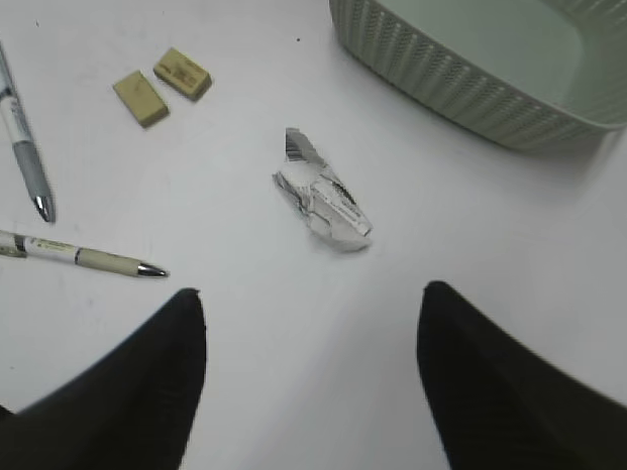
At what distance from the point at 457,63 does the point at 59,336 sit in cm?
28.9

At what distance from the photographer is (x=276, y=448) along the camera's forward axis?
317 millimetres

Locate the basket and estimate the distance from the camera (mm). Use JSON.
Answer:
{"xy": [478, 81], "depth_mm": 278}

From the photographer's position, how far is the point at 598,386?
338mm

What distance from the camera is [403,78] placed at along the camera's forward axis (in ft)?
1.075

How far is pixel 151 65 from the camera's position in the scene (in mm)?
345

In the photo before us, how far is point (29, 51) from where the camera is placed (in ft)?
1.114

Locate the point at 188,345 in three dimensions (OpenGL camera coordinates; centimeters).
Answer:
(-2.6, -2.3, -10.6)

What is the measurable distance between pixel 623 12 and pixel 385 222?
0.720 ft

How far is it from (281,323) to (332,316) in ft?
0.112

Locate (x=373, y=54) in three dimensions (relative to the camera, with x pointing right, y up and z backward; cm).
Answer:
(3.9, 11.9, -32.4)

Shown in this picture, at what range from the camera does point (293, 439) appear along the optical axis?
1.044 feet

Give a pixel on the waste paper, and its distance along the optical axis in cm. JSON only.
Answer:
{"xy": [322, 202], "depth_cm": 33.6}

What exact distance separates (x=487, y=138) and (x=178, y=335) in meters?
0.312

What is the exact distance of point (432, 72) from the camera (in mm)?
297

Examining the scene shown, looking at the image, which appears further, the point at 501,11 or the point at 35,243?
the point at 501,11

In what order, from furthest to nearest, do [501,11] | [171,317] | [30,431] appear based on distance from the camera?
[501,11]
[171,317]
[30,431]

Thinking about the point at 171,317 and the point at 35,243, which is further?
the point at 35,243

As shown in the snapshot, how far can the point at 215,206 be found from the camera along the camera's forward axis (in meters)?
0.333
